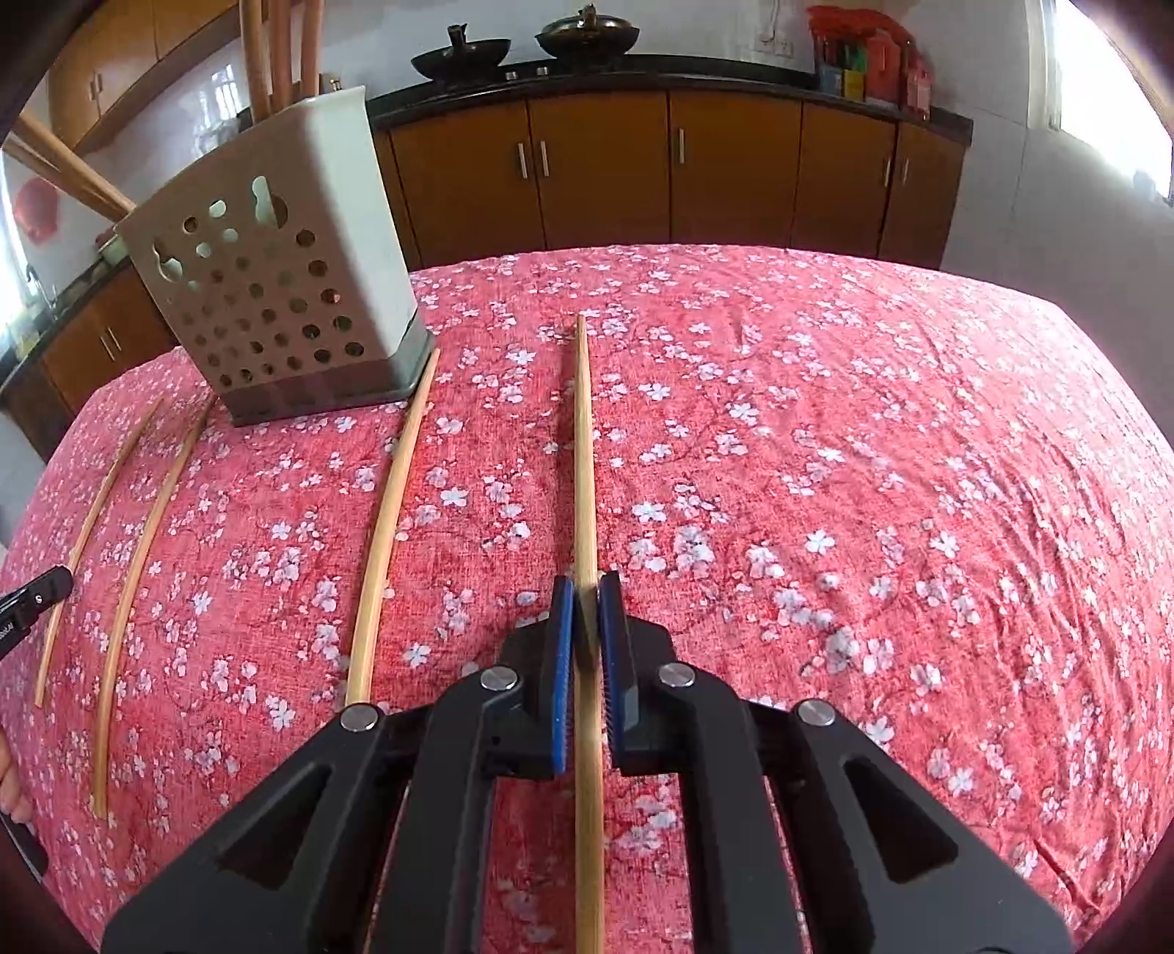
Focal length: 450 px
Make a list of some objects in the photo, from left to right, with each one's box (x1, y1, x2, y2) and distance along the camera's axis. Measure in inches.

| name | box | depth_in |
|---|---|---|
| wooden cabinet | [373, 132, 422, 271] | 36.5 |
| wooden cabinet | [391, 102, 544, 266] | 39.5 |
| wooden cabinet | [529, 92, 670, 249] | 39.6 |
| wooden cabinet | [669, 90, 802, 247] | 39.3 |
| wooden cabinet | [792, 103, 896, 258] | 38.2 |

